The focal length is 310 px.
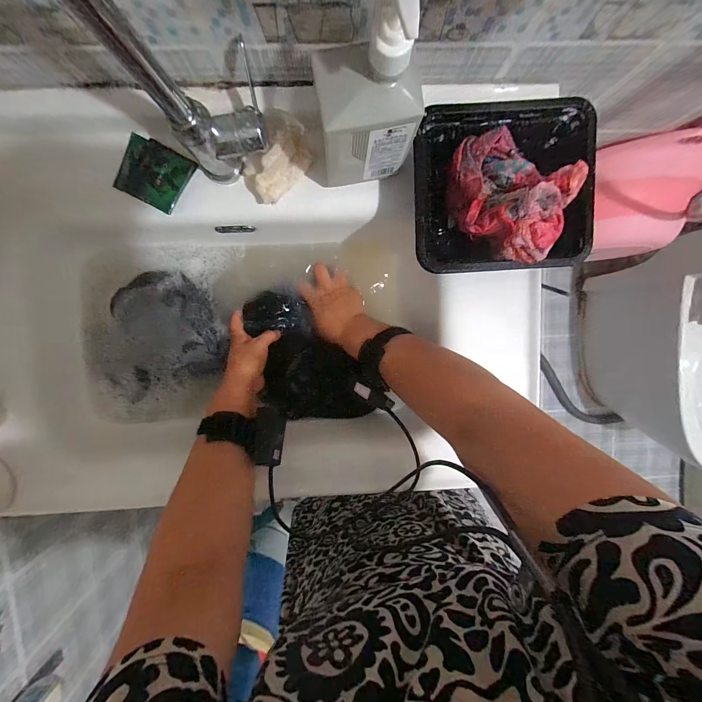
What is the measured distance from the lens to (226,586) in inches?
11.37

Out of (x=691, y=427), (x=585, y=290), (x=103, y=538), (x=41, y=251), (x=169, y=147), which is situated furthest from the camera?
(x=585, y=290)

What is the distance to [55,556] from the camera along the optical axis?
575 mm

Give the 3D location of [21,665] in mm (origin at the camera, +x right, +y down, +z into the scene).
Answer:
(-543, 518, 513)

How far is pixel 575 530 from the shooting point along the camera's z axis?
17.9 cm

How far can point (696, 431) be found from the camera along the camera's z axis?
0.81 metres

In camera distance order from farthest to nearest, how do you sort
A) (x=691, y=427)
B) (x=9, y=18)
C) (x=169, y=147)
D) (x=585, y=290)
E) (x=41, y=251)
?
(x=585, y=290)
(x=691, y=427)
(x=41, y=251)
(x=169, y=147)
(x=9, y=18)

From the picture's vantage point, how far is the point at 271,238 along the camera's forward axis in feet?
1.52

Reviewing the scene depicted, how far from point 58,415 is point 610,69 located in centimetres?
81.4

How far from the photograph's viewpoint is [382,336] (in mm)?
399

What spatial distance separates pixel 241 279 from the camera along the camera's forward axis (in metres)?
0.48

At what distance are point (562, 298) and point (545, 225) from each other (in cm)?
100.4

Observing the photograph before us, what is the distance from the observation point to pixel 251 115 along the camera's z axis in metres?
0.31

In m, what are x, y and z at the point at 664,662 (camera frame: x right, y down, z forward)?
(0.128, 0.127, 0.126)

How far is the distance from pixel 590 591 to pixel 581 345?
133.7 centimetres

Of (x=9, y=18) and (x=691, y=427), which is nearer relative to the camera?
(x=9, y=18)

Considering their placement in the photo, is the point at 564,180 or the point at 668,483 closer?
the point at 564,180

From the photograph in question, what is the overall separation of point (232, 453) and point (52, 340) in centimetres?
32.9

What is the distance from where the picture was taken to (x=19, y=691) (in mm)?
507

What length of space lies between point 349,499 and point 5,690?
612 millimetres

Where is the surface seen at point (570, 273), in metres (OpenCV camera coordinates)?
(0.824, -0.292, 1.167)

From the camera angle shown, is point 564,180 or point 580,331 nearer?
point 564,180

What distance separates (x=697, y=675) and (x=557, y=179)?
0.36 meters
